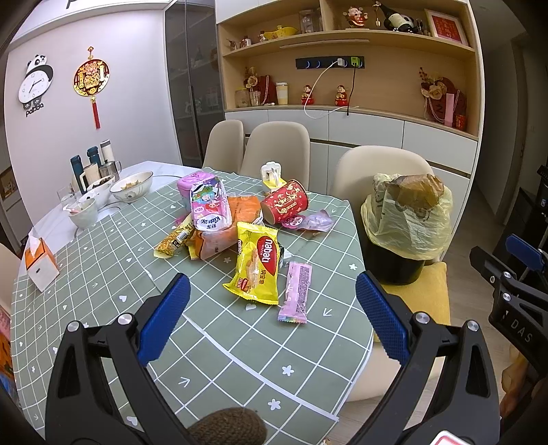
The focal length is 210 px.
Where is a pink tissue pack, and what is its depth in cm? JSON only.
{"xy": [207, 202], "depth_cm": 37.1}
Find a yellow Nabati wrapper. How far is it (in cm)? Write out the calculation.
Location: (255, 263)
Edge pixels: (249, 300), (265, 226)
Apparent span = √((265 - 249)² + (300 - 226)²) = 76 px
Physical span ≈ 11.6 cm
Distance from the camera = focal length × physical span / apparent span = 210 × 11.6 / 76 = 32.1 cm
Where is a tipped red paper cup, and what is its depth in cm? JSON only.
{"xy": [286, 202], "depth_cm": 40.6}
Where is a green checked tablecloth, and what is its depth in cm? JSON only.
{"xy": [239, 348], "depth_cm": 22.3}
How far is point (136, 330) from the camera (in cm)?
6.0
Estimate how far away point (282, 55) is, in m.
1.22
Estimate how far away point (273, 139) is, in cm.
110.8
